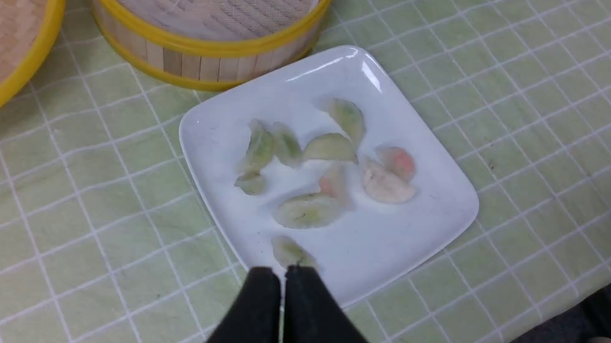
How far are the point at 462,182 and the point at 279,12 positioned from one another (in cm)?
25.6

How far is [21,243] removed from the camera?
0.466 metres

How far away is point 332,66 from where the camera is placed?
0.593 metres

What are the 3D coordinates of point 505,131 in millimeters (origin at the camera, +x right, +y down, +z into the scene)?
(214, -43, 620)

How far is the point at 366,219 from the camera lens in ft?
1.753

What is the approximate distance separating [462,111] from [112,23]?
373 millimetres

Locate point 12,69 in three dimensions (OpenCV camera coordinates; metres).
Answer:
(-0.249, -0.087, 0.465)

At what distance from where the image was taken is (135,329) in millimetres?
456

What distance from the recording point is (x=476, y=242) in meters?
0.555

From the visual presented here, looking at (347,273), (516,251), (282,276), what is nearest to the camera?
(282,276)

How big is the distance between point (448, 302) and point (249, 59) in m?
0.294

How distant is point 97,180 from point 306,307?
1.475 feet

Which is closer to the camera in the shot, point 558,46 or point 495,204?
point 495,204

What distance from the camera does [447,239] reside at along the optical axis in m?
0.533

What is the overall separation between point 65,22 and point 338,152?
312 millimetres

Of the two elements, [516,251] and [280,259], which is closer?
[280,259]

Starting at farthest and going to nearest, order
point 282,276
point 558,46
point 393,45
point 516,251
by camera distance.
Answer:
1. point 558,46
2. point 393,45
3. point 516,251
4. point 282,276

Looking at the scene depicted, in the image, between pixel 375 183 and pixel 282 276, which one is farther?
pixel 375 183

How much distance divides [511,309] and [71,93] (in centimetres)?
46.5

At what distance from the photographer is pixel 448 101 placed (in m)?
0.622

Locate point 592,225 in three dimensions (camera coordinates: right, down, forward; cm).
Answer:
(29.0, 5.5, 59.1)

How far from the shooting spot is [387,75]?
1.933ft

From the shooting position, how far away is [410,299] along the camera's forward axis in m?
0.516
